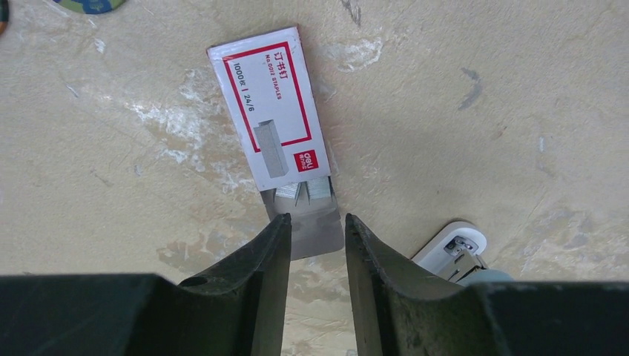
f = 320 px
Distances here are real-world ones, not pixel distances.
Q: What's the length of the vector from point x=404, y=164 to point x=314, y=81? Answer in a sentence.
A: The segment joining point x=404, y=164 and point x=314, y=81 has a length of 2.6 inches.
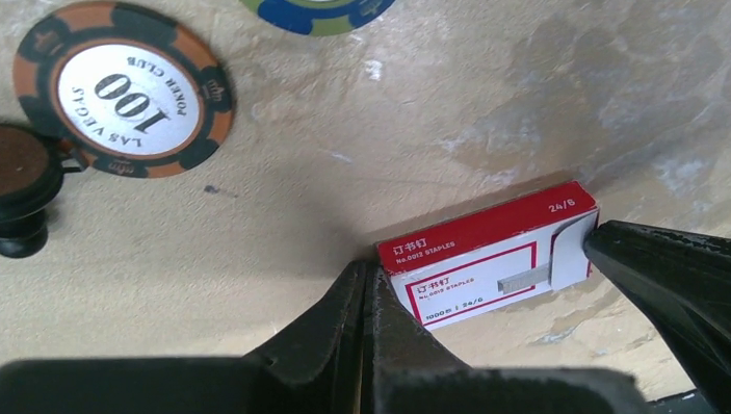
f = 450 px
Q: What's the length of the vector from point x=21, y=265 to point x=43, y=95? Answer in a sentence.
A: The segment joining point x=21, y=265 and point x=43, y=95 has a length of 2.2 inches.
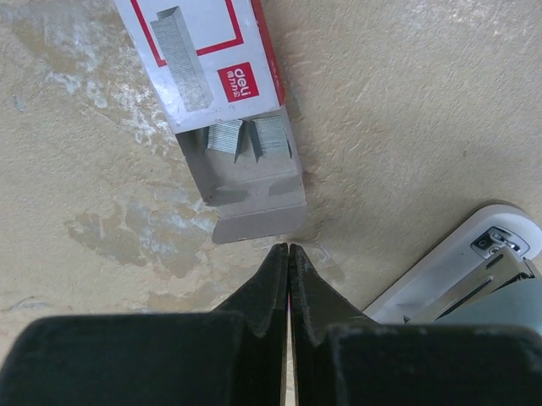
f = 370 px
Q: What's the length of the vector from point x=509, y=101 to point x=119, y=215? Answer in a sentence.
A: The segment joining point x=509, y=101 and point x=119, y=215 has a length of 6.1 inches.
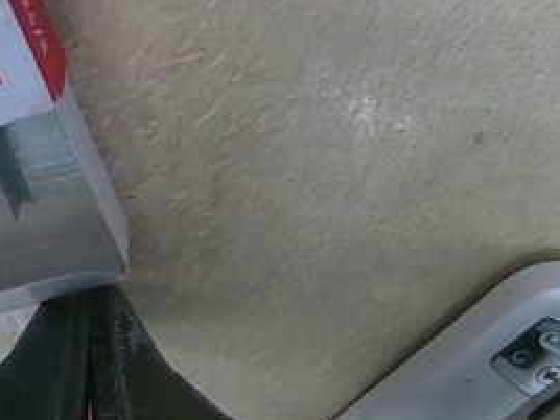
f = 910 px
Q: What's the length of the vector from point x=30, y=3 to point x=502, y=126? Answer in a sentence.
A: The segment joining point x=30, y=3 and point x=502, y=126 has a length of 2.7 inches.
